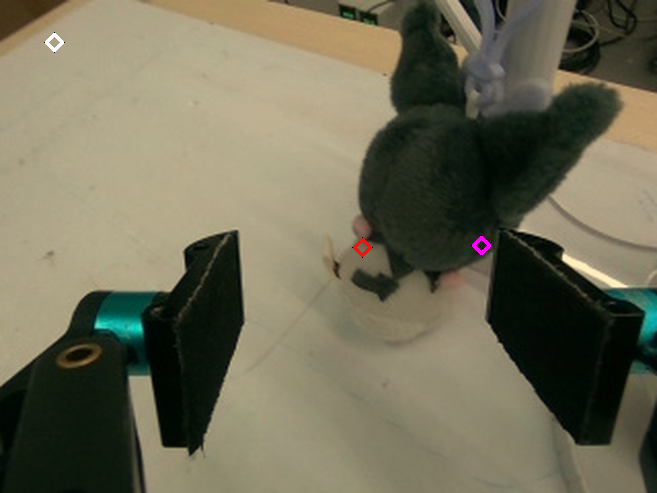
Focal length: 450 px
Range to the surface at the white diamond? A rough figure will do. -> The surface at the white diamond appears at a camera distance of 459 mm.
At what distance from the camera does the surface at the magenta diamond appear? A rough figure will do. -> The camera is separated from the surface at the magenta diamond by 153 mm.
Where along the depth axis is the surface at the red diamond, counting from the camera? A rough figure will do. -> Measured from the camera, the surface at the red diamond is 184 mm away.
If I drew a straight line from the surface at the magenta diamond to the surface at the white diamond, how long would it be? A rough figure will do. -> The distance of the surface at the magenta diamond from the surface at the white diamond is about 505 mm.
